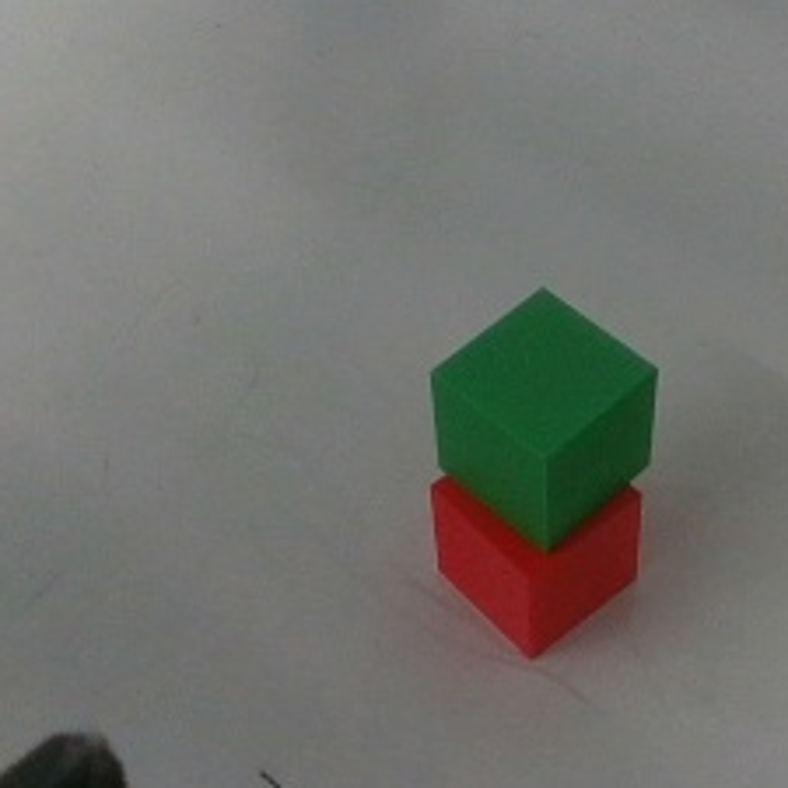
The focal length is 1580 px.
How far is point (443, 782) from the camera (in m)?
0.504
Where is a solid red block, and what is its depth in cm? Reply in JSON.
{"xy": [534, 590], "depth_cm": 50.6}
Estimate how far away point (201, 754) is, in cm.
50.9
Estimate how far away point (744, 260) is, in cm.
65.8
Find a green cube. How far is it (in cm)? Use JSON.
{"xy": [541, 386], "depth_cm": 47.2}
